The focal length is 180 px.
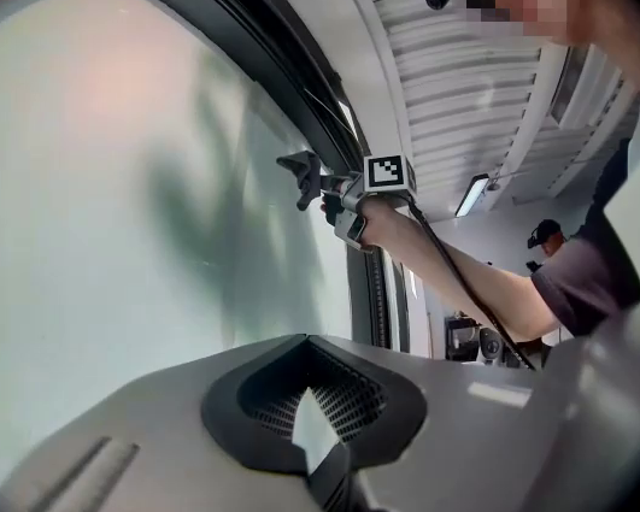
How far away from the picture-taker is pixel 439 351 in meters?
2.798

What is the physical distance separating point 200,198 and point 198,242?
1.82 inches

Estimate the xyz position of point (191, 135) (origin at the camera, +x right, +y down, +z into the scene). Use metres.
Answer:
(-0.136, -0.129, 0.142)

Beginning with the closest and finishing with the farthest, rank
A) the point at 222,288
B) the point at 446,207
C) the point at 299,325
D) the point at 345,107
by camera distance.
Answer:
1. the point at 222,288
2. the point at 299,325
3. the point at 345,107
4. the point at 446,207

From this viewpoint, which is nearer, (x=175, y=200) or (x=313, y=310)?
(x=175, y=200)

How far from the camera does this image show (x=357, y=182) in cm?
27.8

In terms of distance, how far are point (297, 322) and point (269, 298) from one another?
73 millimetres

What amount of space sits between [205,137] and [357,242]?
0.262m

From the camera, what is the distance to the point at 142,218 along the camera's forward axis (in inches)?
4.03

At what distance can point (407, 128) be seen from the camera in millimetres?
1322

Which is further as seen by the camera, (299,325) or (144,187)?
(299,325)

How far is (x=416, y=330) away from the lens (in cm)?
263.0

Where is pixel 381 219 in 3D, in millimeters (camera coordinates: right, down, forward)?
(97, -56, 277)

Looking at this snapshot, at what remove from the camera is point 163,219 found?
0.118m

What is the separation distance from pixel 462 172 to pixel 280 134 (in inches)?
114.88

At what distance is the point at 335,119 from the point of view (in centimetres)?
35.8

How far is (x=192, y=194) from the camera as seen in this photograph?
14.5cm

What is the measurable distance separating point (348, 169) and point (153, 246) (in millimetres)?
528

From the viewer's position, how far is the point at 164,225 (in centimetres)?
11.9

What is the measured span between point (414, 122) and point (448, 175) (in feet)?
3.918

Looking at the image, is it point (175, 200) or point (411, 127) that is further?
point (411, 127)

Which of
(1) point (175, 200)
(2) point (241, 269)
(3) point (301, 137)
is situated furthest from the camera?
(3) point (301, 137)

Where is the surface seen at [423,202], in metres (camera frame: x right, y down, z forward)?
(1.810, -0.895, 2.900)
